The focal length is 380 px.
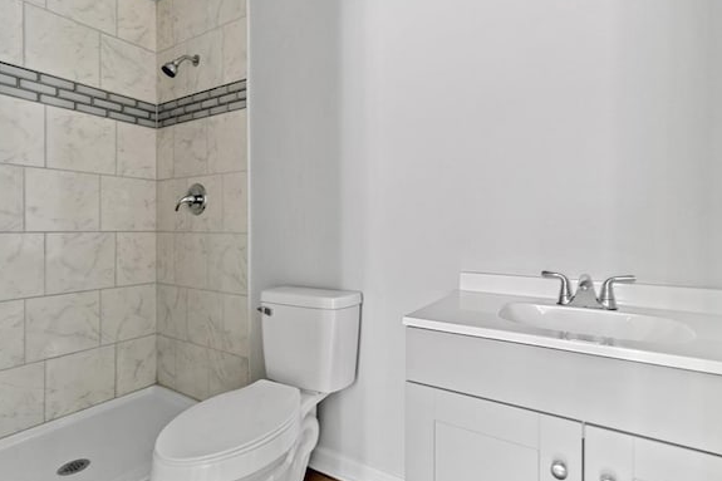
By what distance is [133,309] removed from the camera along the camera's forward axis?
2108mm

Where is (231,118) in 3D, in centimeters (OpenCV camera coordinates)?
(-62, -59, 186)

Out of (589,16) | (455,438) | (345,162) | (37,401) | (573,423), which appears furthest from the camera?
(37,401)

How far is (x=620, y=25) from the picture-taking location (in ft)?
3.27

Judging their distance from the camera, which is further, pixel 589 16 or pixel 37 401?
pixel 37 401

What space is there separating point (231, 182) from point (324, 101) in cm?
64

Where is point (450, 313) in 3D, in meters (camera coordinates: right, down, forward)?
(0.22, 0.18, 0.93)

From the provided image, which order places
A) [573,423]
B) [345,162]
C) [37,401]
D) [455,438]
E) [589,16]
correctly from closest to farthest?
[573,423]
[455,438]
[589,16]
[345,162]
[37,401]

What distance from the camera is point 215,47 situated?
192 cm

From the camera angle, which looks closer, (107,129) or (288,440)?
(288,440)

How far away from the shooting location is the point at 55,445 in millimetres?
1713

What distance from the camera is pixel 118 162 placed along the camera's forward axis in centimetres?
203

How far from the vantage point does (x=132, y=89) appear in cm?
208

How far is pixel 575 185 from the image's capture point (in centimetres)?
107

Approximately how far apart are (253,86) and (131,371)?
1.61 m

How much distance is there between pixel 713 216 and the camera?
0.91 meters

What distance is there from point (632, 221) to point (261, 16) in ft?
5.53

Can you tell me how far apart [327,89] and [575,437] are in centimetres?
138

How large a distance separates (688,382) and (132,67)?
8.40ft

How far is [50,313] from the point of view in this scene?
1.79 meters

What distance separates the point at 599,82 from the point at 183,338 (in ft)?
6.97

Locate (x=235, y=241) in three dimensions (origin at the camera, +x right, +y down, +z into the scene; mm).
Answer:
(-597, 5, 1855)

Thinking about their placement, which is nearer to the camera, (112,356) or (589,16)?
(589,16)
